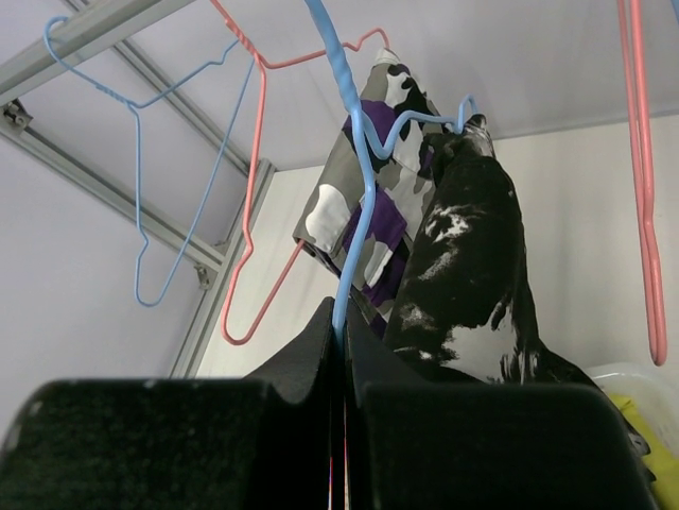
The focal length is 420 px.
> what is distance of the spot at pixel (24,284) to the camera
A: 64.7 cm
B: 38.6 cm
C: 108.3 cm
A
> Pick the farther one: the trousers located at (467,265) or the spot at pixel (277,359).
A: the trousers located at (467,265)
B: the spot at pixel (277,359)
A
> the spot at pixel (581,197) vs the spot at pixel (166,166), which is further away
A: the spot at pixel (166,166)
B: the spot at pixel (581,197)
A
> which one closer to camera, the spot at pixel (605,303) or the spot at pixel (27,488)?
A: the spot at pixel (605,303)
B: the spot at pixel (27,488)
B
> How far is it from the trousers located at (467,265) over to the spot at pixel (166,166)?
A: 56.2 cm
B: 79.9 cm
B
